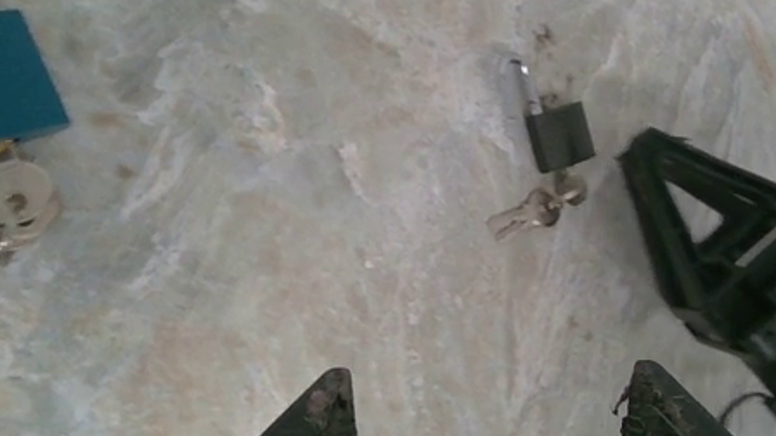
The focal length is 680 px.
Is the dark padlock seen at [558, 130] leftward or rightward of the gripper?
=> right
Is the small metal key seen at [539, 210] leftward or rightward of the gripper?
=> right
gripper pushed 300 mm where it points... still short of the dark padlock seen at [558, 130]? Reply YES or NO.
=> NO
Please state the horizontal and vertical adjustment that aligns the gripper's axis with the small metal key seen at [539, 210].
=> right by 2.5 cm / down by 9.2 cm
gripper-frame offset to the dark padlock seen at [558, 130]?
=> right by 3.4 cm / down by 5.8 cm / forward by 22.3 cm
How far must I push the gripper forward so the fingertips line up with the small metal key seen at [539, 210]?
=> around 20.6 cm
